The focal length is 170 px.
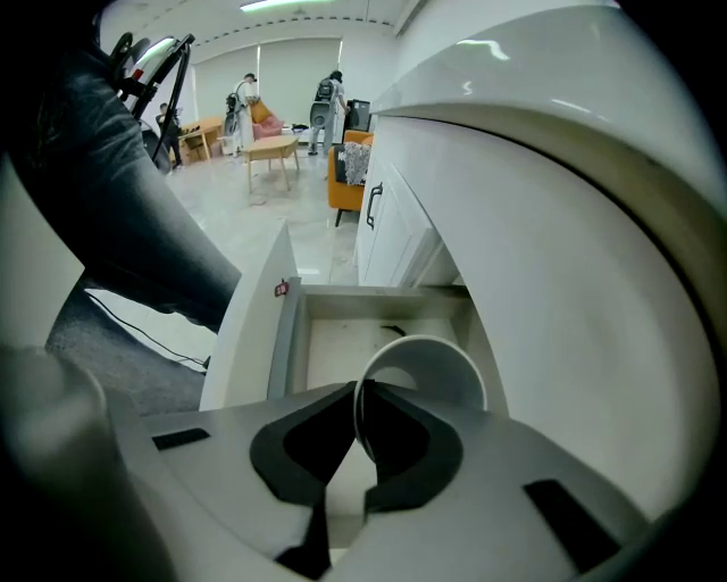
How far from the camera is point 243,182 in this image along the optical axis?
4.898 ft

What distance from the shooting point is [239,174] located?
163.1 cm

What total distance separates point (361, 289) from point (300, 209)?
1.385 metres

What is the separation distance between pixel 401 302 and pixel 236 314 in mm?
177

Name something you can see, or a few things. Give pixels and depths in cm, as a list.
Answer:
- white cup (437, 365): 11.8 cm
- drawer (342, 339): 21.9 cm

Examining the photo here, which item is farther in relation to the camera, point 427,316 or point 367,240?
point 367,240

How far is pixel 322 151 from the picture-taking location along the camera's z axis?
2.336m

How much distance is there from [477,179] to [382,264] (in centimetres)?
28.0

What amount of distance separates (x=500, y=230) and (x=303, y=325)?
18.9cm

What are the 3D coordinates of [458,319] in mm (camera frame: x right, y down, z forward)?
(147, 35, 241)

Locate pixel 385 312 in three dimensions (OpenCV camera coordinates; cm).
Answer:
(3.0, 2.0, 22.6)

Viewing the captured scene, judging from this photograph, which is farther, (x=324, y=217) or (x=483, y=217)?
(x=324, y=217)

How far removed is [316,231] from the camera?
1.134m

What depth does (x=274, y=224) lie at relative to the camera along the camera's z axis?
0.141 metres

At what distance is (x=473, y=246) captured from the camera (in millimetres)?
106

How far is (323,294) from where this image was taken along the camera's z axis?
189 millimetres

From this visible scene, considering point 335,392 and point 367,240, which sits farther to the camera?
point 367,240

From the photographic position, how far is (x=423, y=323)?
0.248m
